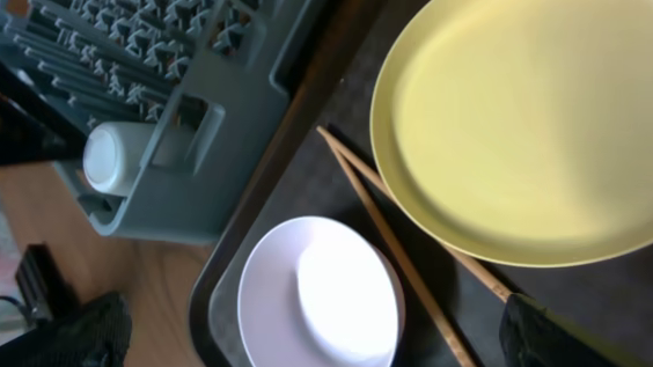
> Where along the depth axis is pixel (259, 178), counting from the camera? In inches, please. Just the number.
12.6
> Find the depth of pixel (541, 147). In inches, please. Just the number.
8.8
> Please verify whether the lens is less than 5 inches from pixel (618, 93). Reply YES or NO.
NO
